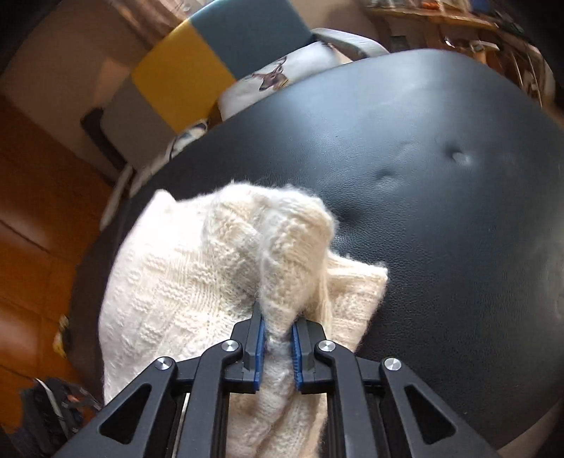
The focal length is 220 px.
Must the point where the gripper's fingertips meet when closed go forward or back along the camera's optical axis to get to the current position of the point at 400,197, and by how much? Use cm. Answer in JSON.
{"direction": "forward", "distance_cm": 3.2}

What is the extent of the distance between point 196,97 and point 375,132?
81.6 cm

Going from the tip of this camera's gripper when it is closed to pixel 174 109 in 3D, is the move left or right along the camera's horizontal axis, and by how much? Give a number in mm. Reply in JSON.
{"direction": "left", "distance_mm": 451}

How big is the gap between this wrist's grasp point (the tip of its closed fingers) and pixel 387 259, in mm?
85

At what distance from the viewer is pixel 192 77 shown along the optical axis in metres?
0.622

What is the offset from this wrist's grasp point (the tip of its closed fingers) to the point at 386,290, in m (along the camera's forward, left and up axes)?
(0.007, -0.074, 0.004)

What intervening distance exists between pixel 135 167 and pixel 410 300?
4.220 feet

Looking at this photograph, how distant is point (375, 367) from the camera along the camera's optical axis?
2.65 inches

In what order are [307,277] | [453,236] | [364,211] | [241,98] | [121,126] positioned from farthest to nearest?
[121,126]
[241,98]
[364,211]
[453,236]
[307,277]

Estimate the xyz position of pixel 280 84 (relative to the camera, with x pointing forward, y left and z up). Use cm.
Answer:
(51.8, -0.6, 48.0)

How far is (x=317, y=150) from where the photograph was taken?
233 mm

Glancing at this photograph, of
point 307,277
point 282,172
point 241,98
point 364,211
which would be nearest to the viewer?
point 307,277

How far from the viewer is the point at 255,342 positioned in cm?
8.0

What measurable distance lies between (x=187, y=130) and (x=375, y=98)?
83.4 cm

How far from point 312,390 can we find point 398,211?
14.9 centimetres

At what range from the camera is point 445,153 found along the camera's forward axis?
0.491 ft

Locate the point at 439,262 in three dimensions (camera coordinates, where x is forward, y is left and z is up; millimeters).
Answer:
(125, -116, -13)

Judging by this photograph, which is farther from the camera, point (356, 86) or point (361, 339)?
point (356, 86)

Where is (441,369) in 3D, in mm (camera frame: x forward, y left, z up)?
(93, -106, -80)

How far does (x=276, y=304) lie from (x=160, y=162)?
3.127 ft

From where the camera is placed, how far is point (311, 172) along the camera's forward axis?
0.221 metres

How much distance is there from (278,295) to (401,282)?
9.5cm

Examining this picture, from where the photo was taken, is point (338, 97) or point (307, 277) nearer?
point (307, 277)

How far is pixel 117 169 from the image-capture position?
98.8 centimetres

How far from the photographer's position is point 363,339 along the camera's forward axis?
12.9 cm

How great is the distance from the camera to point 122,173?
970mm

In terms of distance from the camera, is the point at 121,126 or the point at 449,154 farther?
the point at 121,126
